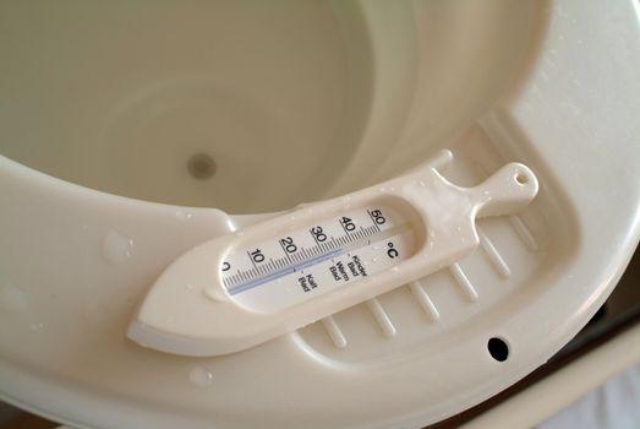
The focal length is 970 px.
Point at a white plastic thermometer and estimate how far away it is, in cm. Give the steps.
Pixel: (320, 261)
Edges: (129, 331), (536, 180)
Apparent span = √((536 − 129)² + (331 − 180)²) = 434 px
Actual span ≈ 15.0 cm
Distance = focal length × actual span / apparent span = 970 × 15.0 / 434 = 33.5 cm
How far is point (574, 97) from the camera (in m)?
0.381
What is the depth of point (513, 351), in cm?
34.2
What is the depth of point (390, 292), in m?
0.347
